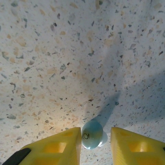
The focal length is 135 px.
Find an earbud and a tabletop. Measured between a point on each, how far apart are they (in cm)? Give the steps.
Earbud: at (92, 134), depth ≈ 9.3 cm
Tabletop: at (52, 52), depth ≈ 6.9 cm
Gap in the image plane ≈ 5.5 cm
Depth gap = 9.3 - 6.9 = 2.4 cm
Straight-line distance = sqrt(gap in the image plane^2 + depth gap^2) = sqrt(5.5^2 + 2.4^2) = 6.0 cm
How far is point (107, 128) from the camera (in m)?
0.113
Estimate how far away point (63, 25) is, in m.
0.065
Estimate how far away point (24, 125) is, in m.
0.083
